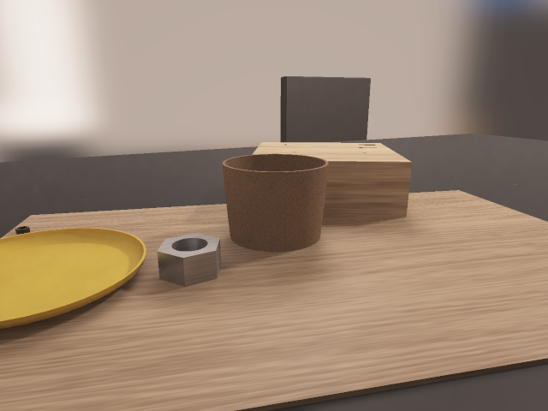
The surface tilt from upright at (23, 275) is 90°.
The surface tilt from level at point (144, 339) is 0°.
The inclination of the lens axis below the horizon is 16°.
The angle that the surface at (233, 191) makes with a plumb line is 4°.
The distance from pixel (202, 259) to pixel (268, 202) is 68mm.
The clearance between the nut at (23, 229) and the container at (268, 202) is 179mm.
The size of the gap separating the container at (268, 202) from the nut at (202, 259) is 33mm.
